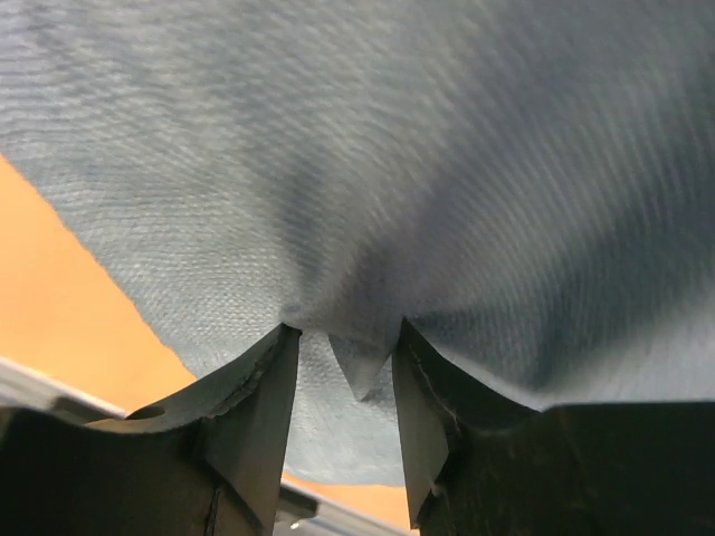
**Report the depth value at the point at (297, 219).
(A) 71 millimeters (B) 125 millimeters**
(B)

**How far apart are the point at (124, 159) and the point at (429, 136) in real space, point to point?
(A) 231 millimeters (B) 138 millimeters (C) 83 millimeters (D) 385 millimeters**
(C)

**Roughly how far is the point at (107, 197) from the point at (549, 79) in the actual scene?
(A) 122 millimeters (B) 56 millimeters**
(A)

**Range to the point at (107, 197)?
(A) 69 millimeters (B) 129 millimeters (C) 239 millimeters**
(B)

